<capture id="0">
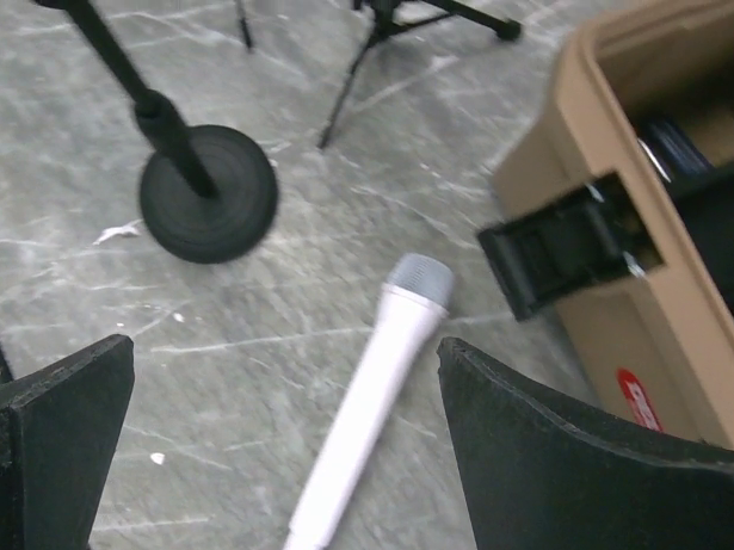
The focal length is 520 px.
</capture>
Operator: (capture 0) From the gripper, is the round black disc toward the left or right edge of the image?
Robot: left
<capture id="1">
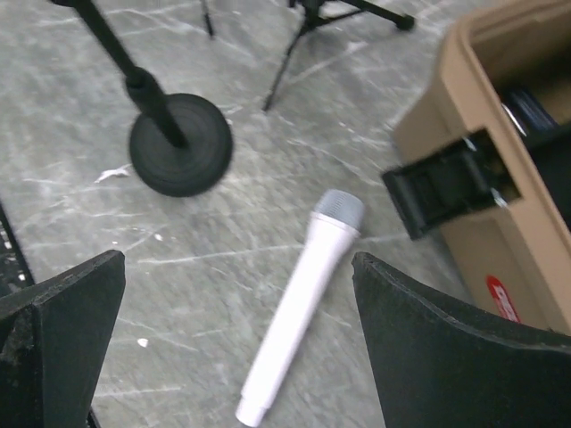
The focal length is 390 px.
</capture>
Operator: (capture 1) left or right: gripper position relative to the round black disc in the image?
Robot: right
